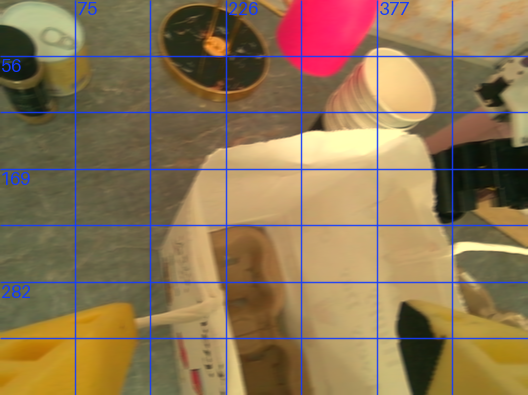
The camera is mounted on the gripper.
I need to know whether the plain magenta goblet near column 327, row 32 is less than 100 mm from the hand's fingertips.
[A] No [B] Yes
A
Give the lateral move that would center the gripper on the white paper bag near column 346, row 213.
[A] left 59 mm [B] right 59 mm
B
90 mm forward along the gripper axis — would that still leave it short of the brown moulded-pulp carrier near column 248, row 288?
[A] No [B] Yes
B
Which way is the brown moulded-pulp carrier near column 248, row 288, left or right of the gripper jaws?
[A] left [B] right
A
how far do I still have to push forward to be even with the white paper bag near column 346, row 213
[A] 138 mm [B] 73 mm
A
